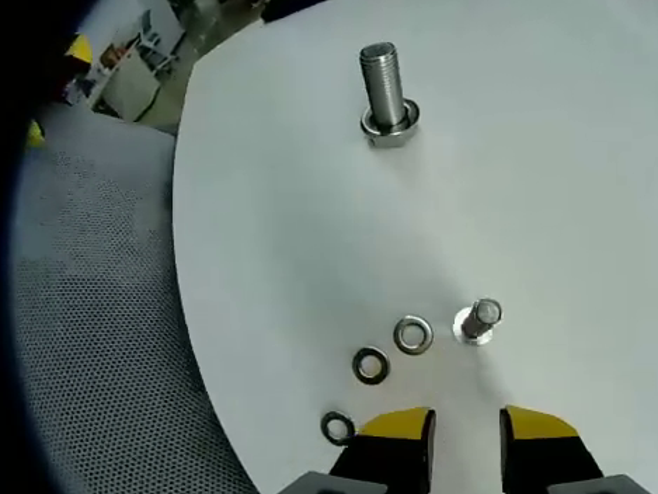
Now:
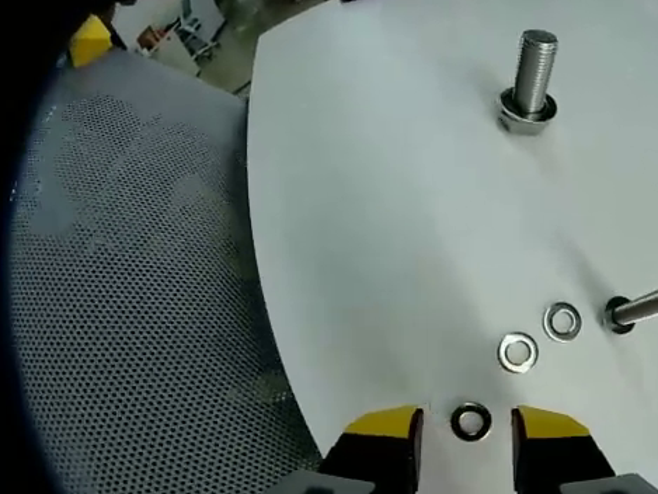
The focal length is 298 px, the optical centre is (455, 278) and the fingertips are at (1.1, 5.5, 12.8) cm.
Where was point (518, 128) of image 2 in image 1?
[382, 141]
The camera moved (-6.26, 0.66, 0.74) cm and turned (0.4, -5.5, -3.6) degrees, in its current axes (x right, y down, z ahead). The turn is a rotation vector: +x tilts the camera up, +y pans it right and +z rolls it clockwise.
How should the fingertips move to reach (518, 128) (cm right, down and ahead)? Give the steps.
Same point in image 1: (382, 141)
Lens distortion: too large to triangulate
Depth ≈ 16.5 cm
Right of the camera ≈ 3.9 cm
Down from the camera ≈ -9.3 cm
From the fingertips = (right, down, depth) - fingertips = (3.9, -9.3, 16.5) - (1.1, 5.5, 12.8) = (2.8, -14.8, 3.7) cm
Is that point where the fingertips would close? no
